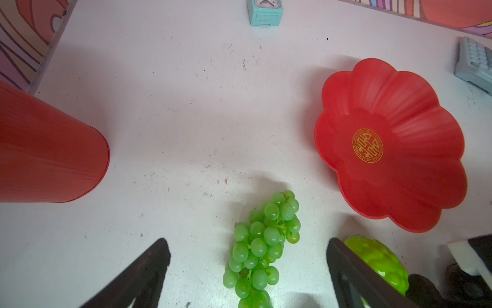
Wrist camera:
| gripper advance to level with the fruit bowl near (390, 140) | 23.0 cm |
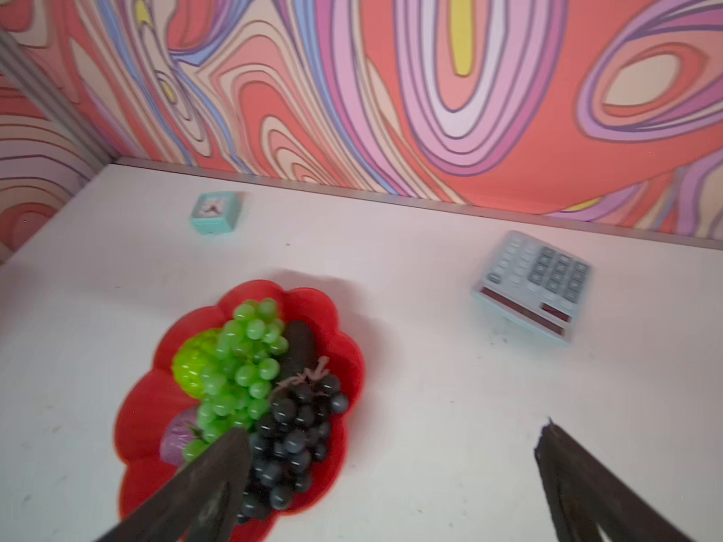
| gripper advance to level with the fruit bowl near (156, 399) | 17.4 cm |
